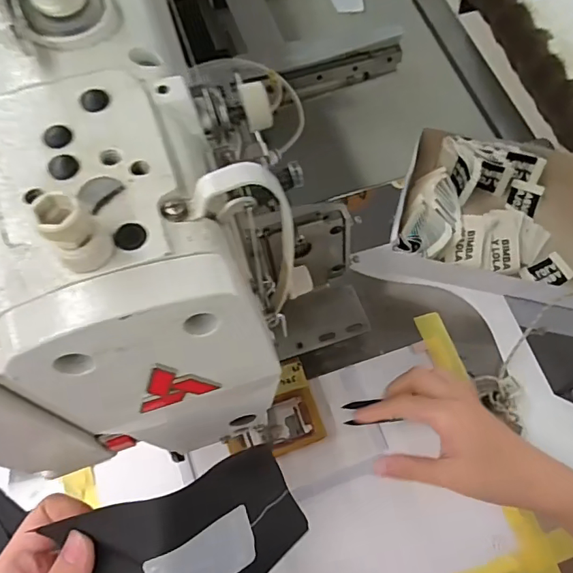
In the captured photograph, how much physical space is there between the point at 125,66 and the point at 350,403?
0.28 metres

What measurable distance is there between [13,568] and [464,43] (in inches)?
27.85

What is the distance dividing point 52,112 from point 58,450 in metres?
0.17

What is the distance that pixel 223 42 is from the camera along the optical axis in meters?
0.67

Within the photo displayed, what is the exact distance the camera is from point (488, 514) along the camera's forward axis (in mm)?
344

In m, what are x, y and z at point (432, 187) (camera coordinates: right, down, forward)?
(0.150, -0.094, 0.501)

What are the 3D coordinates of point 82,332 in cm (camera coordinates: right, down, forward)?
(-7.2, 1.9, 18.6)

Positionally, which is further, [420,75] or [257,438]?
[420,75]

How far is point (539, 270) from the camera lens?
467 mm

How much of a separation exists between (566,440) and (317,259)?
0.897ft

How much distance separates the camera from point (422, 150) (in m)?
0.54

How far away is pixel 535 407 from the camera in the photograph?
39.6cm

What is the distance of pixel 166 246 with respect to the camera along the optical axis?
20.0cm

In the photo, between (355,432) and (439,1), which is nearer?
(355,432)

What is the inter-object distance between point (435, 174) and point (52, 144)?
15.33 inches

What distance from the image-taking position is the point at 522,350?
42.0 centimetres

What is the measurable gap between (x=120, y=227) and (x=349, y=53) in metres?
0.44

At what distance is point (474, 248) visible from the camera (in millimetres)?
467

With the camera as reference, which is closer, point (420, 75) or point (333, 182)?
point (333, 182)

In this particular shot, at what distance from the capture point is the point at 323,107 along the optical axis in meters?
0.60

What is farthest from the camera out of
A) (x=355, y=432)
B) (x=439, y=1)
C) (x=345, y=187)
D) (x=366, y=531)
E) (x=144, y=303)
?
(x=439, y=1)

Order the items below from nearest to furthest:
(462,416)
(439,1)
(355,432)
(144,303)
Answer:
(144,303)
(462,416)
(355,432)
(439,1)

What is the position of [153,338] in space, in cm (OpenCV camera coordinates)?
(-5.1, 2.3, 20.1)
